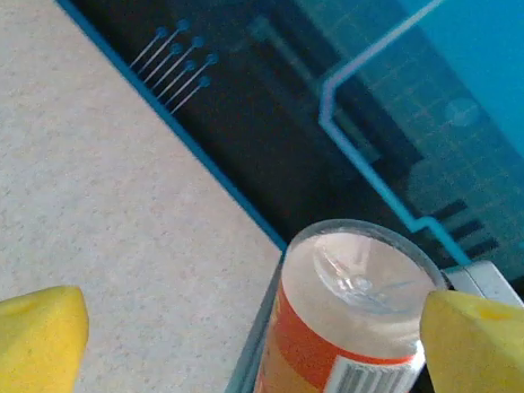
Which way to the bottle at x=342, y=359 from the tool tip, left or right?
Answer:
right
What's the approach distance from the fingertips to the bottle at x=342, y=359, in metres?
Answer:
0.023 meters
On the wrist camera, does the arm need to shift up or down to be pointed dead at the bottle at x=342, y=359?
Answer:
down
